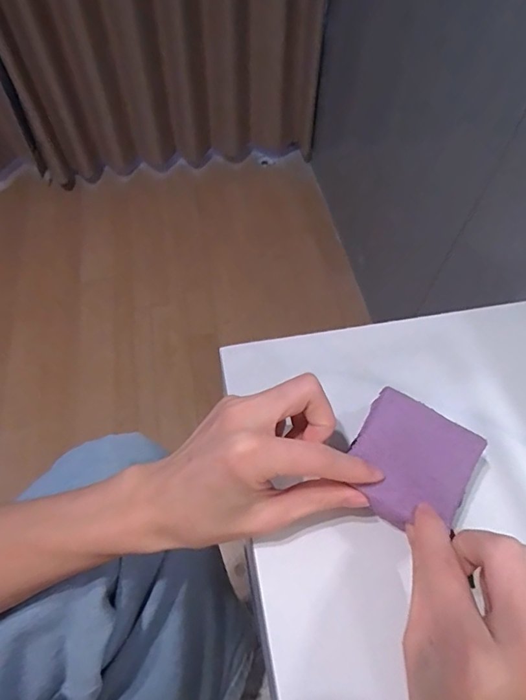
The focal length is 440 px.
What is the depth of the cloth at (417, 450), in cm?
26.0
